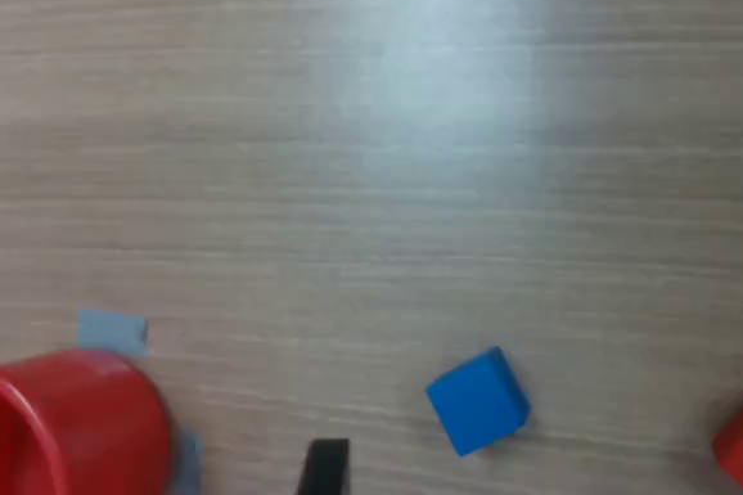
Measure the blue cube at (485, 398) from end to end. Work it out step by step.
Actual span ≈ 3.0 cm
Edge pixels: (442, 422), (517, 382)
Span in pixels = √((517 - 442)² + (422 - 382)²) = 85 px
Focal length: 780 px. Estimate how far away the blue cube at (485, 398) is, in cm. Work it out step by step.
Depth = focal length × actual span / span in pixels = 780 × 3.0 / 85 = 27.5 cm
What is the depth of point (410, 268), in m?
0.300
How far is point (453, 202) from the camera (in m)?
0.296
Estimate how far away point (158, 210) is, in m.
0.329
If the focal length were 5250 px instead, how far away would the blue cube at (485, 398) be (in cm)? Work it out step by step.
Depth = focal length × actual span / span in pixels = 5250 × 3.0 / 85 = 185.3 cm
